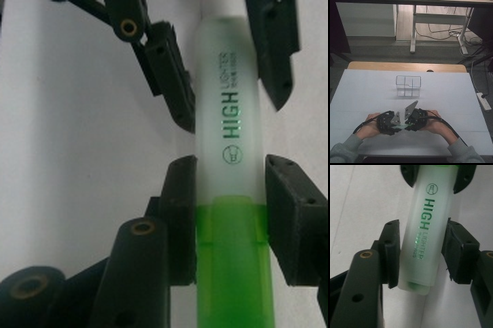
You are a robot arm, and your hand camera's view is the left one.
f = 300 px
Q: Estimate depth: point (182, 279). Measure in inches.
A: 3.0 inches.
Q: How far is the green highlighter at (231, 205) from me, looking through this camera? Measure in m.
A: 0.077 metres.
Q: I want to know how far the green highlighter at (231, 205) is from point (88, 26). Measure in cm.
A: 13.3 centimetres.
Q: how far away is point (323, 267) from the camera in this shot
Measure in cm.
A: 6.6 centimetres.
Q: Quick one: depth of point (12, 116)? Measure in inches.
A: 6.2 inches.
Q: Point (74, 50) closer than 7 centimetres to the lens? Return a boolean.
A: False
